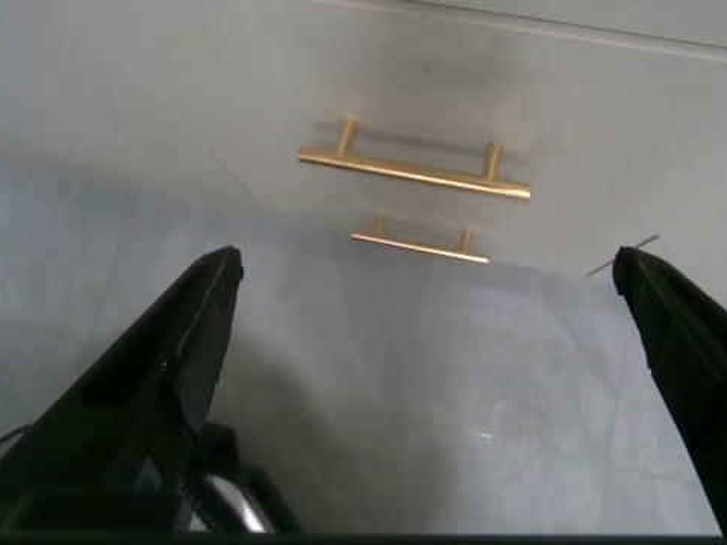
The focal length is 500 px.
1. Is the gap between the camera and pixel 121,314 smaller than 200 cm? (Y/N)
Y
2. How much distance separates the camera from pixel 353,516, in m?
0.716 m
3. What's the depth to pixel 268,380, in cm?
74.7 cm
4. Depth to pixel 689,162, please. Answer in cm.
26.1 cm
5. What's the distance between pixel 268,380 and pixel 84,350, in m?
0.298 m
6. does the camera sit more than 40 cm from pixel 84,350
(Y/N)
Y
